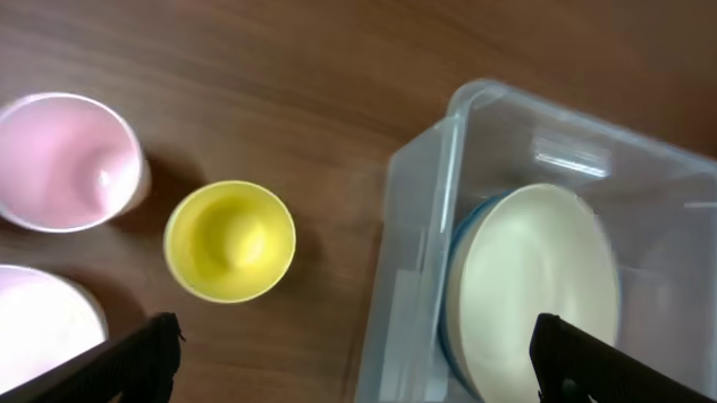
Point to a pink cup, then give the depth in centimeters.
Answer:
(62, 161), 25.8 centimeters

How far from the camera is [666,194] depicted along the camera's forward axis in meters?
0.327

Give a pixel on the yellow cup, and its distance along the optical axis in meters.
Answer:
(229,242), 0.305 meters

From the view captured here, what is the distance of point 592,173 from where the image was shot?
33.1cm

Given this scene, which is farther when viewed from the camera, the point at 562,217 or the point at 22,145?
the point at 562,217

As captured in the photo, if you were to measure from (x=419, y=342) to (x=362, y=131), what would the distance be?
0.670 feet

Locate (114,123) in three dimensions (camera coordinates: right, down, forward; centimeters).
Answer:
(-15.4, -4.9, 22.9)

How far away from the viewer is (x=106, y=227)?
0.280 metres

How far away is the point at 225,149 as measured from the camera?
0.311 meters

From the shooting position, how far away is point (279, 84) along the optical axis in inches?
12.95

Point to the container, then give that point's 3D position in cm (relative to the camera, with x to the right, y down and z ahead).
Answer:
(431, 224), at (4.5, 1.4, 22.5)

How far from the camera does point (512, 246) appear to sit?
349 mm

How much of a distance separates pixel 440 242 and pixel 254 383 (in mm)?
205

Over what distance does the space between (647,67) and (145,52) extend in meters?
0.596

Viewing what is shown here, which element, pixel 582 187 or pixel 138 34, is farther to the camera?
pixel 582 187

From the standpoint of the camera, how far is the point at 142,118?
292 millimetres

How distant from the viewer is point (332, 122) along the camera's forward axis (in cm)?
34.3

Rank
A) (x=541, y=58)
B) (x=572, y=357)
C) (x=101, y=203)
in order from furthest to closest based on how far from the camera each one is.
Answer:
(x=541, y=58), (x=101, y=203), (x=572, y=357)

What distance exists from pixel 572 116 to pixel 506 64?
18.2cm

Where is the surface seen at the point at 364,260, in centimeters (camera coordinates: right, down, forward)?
(0.6, 5.5, 34.5)
